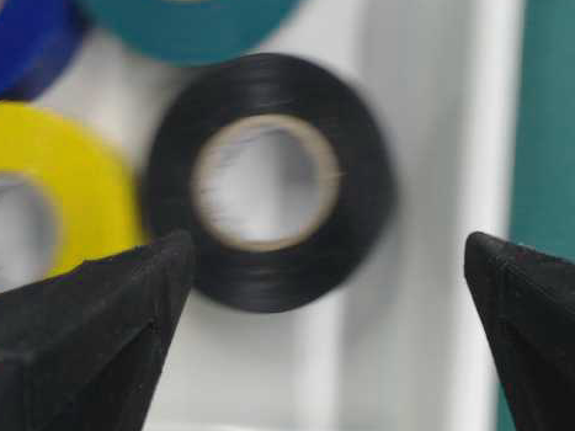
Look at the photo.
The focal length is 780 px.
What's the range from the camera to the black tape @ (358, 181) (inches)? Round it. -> 8 in
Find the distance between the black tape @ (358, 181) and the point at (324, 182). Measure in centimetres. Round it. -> 1 cm
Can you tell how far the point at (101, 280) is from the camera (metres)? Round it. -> 0.13 m
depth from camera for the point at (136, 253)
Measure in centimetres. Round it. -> 15 cm
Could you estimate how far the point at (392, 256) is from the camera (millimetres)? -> 220 mm
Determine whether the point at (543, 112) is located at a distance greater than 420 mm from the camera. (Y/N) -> N
